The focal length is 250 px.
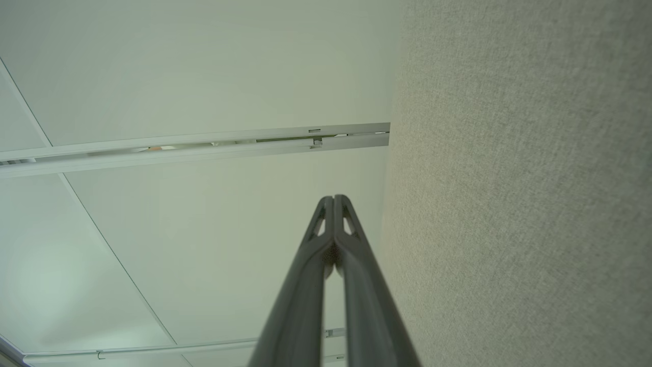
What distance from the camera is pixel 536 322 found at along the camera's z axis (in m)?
0.156

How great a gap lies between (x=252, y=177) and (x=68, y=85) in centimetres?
53.5

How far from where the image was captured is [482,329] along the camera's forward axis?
0.206 meters

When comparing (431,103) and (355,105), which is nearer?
(431,103)

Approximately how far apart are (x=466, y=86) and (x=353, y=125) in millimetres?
532

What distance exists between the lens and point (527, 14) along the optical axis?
0.484 ft

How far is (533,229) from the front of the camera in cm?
15.4

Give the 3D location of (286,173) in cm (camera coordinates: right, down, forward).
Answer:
(-12.6, -3.0, 79.2)

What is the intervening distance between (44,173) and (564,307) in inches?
44.84

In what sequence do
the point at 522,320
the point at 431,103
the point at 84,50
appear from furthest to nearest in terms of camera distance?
the point at 84,50
the point at 431,103
the point at 522,320

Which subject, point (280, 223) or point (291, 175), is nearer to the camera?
point (291, 175)

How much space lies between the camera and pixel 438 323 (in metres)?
0.276

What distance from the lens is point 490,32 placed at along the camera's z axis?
0.180 m

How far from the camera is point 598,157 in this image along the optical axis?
0.116 metres

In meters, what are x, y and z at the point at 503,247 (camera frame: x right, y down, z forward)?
(0.127, 0.047, 0.179)

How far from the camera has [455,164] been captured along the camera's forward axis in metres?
0.233

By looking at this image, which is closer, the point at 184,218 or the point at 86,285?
the point at 184,218

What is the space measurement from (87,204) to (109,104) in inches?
14.72

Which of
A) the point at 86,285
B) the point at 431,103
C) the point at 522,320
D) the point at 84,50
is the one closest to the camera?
the point at 522,320

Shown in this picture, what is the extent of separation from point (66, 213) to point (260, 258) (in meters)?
0.652

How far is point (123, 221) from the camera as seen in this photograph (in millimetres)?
848

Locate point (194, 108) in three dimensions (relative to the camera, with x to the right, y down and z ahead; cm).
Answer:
(-36.1, -20.4, 68.6)

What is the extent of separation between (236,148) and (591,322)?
75.9cm
